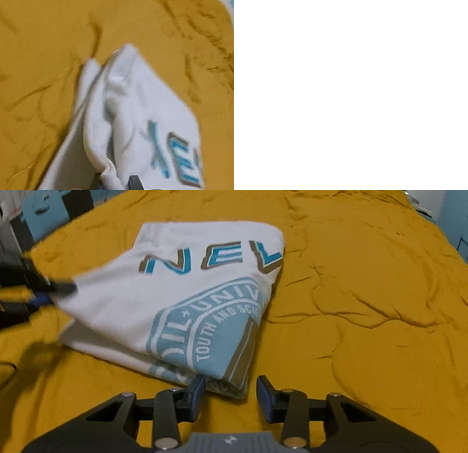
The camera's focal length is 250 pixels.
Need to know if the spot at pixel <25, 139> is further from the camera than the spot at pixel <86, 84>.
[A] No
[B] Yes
[A] No
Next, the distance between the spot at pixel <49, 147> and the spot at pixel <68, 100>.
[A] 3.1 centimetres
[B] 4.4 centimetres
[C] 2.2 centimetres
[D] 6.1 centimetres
[D] 6.1 centimetres
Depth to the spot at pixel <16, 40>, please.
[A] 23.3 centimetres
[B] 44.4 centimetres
[A] 23.3 centimetres
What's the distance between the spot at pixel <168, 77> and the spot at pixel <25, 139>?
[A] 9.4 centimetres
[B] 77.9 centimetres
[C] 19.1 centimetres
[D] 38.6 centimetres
[D] 38.6 centimetres
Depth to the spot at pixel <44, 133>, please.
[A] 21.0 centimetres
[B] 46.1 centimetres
[A] 21.0 centimetres
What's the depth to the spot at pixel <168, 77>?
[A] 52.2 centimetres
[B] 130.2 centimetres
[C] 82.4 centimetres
[A] 52.2 centimetres
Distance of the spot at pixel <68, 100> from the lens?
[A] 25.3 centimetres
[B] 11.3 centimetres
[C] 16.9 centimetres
[A] 25.3 centimetres
